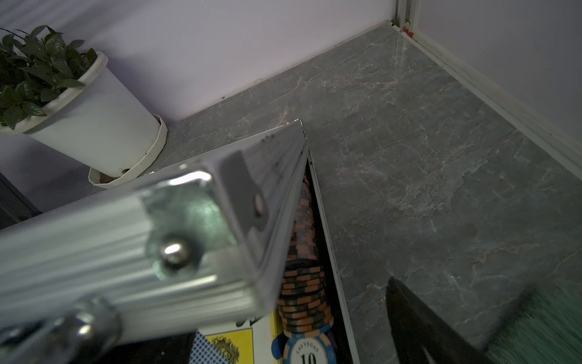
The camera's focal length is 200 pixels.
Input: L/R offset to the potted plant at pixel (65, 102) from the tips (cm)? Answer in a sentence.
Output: The side offset from the fingertips to the potted plant at pixel (65, 102) works out to 29.8 cm left.
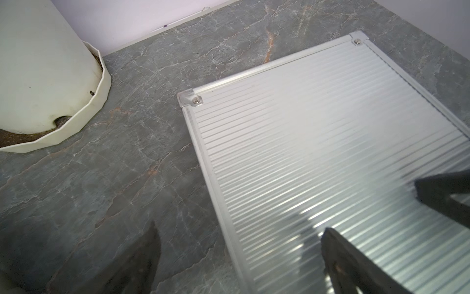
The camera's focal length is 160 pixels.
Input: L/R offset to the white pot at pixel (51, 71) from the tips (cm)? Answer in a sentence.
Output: The side offset from the fingertips to the white pot at pixel (51, 71) works out to 18.8 cm left.
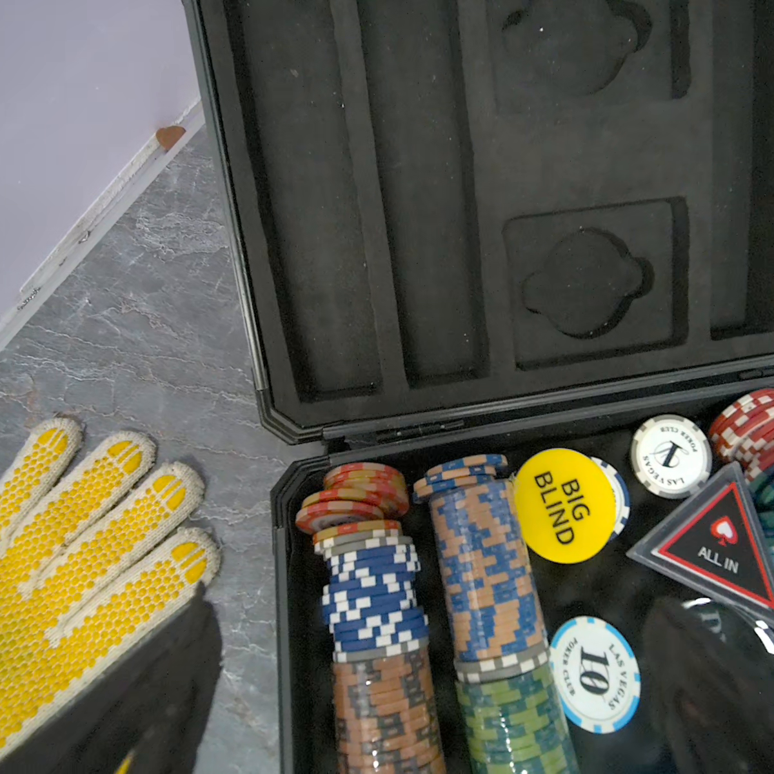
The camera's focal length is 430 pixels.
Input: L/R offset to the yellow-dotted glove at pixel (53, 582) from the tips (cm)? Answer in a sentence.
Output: The side offset from the fingertips to the yellow-dotted glove at pixel (53, 582) works out to 18.1 cm left.
